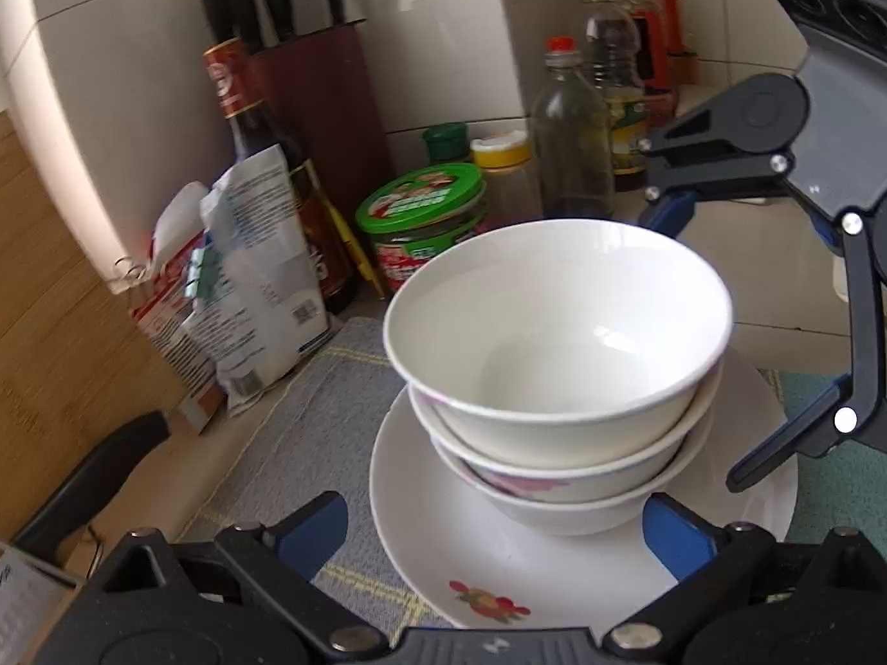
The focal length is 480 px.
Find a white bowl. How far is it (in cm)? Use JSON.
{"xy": [603, 481], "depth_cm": 13.4}
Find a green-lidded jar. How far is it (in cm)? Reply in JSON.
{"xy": [417, 217], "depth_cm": 31.1}
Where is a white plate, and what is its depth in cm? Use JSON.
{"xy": [445, 536], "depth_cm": 19.2}
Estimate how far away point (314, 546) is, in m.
0.11
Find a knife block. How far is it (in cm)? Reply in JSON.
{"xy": [316, 86], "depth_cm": 31.9}
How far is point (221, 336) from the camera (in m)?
0.29
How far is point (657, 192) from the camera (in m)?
0.19
